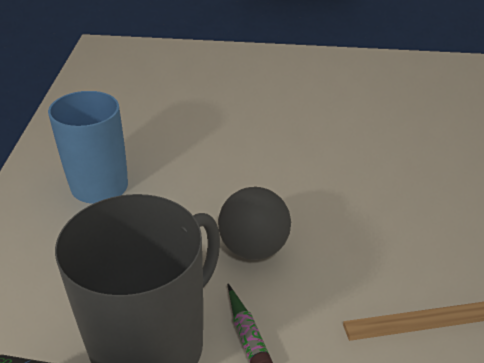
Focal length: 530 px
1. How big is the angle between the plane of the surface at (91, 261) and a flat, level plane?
approximately 89°
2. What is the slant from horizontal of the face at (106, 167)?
approximately 88°
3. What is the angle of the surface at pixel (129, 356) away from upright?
approximately 1°
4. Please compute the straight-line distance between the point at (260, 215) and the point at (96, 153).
approximately 17cm
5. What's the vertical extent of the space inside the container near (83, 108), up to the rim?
approximately 9cm
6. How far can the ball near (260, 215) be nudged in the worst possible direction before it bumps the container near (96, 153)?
approximately 12cm
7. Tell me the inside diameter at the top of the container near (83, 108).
approximately 6cm
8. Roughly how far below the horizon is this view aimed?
approximately 38°
